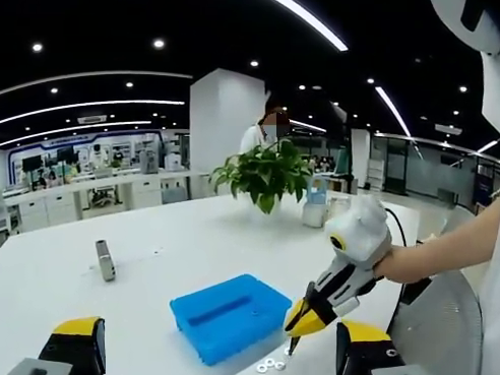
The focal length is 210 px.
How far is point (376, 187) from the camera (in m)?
4.918
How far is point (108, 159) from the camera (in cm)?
475.8
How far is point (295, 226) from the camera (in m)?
0.816
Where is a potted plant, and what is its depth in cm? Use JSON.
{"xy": [268, 173], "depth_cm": 70.5}
